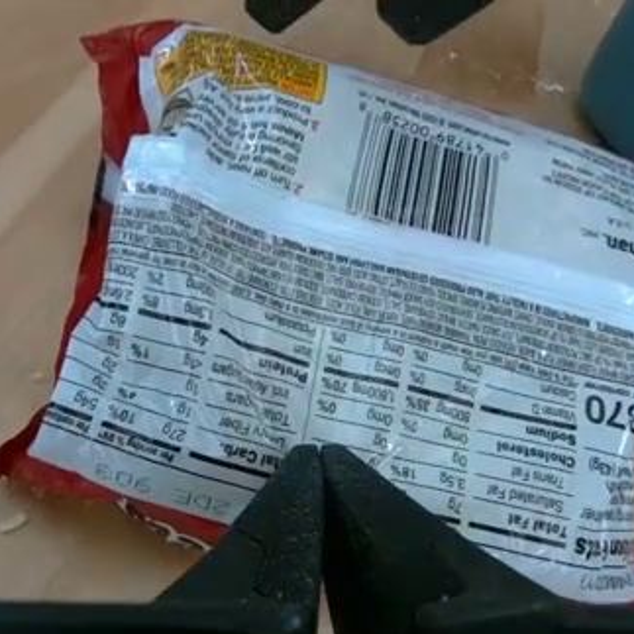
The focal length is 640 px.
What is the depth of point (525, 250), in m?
0.124
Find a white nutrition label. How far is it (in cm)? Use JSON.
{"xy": [260, 344], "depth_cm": 11.3}
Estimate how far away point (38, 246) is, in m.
0.143
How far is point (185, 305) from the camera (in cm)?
11.2
